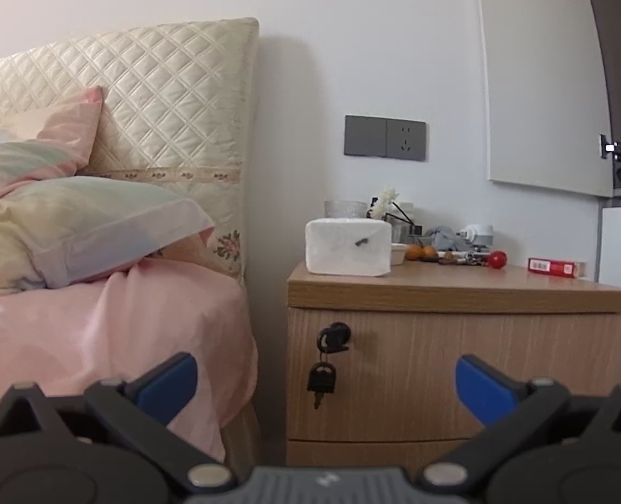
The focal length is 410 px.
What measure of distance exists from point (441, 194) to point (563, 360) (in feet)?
1.675

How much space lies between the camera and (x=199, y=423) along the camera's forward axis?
329 millimetres

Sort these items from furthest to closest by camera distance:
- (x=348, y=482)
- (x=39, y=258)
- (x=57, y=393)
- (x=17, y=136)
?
(x=17, y=136), (x=39, y=258), (x=57, y=393), (x=348, y=482)

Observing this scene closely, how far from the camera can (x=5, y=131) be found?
612mm

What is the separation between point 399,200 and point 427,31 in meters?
0.412

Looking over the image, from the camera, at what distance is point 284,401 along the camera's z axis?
0.843 meters

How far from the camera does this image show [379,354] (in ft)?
1.252

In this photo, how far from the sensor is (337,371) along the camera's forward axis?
0.384 metres

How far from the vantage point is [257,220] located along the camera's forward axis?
827 millimetres

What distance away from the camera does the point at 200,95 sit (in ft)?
2.241

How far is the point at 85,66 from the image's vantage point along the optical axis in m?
0.690

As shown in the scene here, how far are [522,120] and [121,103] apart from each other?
853mm

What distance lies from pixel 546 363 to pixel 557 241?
0.568m

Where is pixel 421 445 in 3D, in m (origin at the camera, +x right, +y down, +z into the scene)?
(0.119, 0.209, 0.385)

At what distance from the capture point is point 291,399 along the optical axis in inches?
15.27

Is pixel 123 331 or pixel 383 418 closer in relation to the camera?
pixel 123 331

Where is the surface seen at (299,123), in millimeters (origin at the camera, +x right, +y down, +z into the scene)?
(-25, -271, 817)

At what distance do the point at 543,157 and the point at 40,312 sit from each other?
3.101ft

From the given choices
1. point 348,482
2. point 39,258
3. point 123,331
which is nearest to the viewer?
point 348,482

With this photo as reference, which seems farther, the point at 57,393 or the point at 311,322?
the point at 311,322

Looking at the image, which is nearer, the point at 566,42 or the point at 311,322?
the point at 311,322

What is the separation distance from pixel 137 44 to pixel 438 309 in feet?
2.465

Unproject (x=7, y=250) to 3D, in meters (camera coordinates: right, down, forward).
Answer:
(-0.282, -0.003, 0.295)
